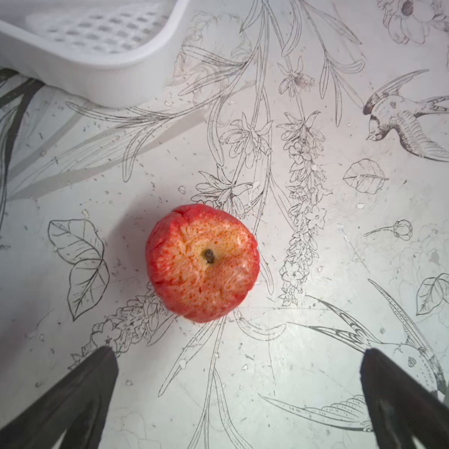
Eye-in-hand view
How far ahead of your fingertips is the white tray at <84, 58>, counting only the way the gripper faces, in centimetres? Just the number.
9.3

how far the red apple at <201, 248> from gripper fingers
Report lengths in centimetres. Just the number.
6.1

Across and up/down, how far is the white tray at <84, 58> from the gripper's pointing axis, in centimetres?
left 8.3, up 9.9

